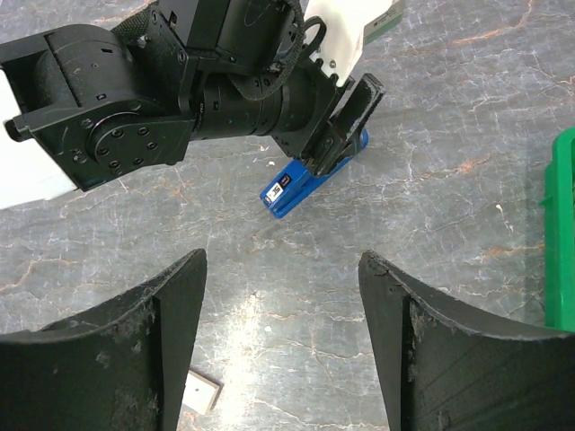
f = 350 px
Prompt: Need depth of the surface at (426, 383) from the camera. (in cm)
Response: Looks like 8.2 centimeters.

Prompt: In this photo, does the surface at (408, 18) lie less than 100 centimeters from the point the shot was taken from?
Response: yes

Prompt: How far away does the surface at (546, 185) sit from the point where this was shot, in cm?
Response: Its depth is about 36.6 centimeters.

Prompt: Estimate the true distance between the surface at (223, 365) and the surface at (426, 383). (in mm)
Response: About 361 millimeters, straight-line.

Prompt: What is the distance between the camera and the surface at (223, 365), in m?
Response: Roughly 0.402 meters from the viewpoint.

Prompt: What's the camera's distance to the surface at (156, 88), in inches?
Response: I'd say 8.5 inches.

